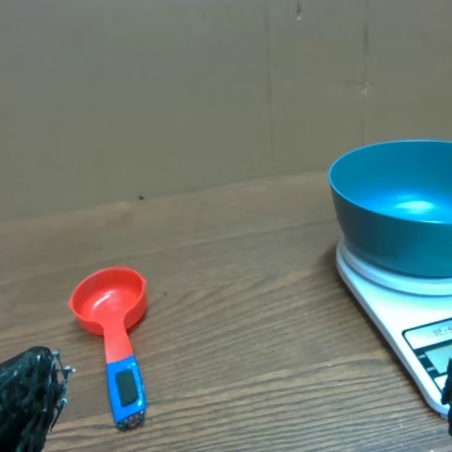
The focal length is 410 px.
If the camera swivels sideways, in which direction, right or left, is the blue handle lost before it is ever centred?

Right

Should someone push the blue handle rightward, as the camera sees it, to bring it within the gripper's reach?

Yes

